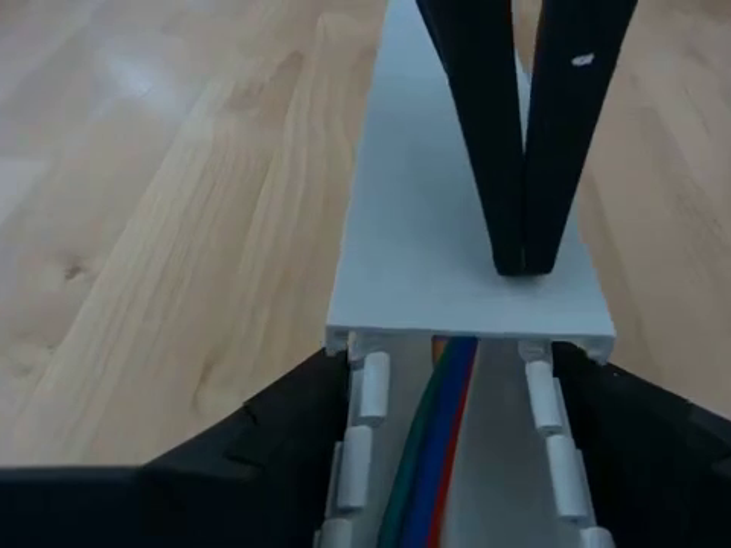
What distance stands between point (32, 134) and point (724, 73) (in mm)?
329

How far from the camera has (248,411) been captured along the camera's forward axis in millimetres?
74

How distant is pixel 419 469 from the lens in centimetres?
10.0

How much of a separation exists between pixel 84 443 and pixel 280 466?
0.086 m

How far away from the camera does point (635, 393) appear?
0.245 feet

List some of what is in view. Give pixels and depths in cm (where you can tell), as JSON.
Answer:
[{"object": "slotted duct", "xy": [445, 442]}, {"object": "white cover strip", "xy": [453, 229], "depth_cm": 10.7}]

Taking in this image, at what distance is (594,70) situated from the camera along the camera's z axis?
2.96 inches

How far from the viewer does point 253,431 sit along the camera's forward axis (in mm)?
68

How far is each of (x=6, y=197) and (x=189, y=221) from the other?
7.0 centimetres

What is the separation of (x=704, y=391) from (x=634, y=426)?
0.078 metres

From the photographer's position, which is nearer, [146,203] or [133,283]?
[133,283]

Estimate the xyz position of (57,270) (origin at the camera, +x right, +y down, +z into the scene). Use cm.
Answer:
(-9.7, -0.1, 16.5)

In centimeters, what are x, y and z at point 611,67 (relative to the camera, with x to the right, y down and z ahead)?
(3.9, -3.3, 7.5)

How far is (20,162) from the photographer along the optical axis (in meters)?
0.203

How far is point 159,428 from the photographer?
129mm

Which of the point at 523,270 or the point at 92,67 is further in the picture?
the point at 92,67

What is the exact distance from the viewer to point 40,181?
0.195m

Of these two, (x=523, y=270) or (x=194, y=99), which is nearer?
(x=523, y=270)
